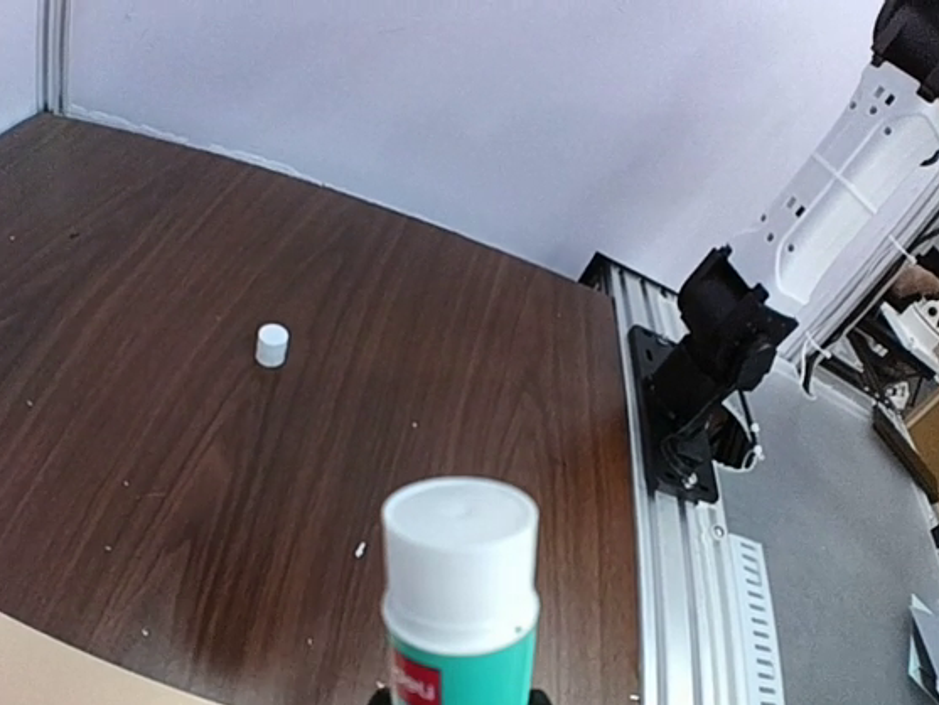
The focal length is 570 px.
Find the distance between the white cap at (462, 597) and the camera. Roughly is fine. 6 centimetres
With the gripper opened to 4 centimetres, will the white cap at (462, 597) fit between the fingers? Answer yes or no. Yes
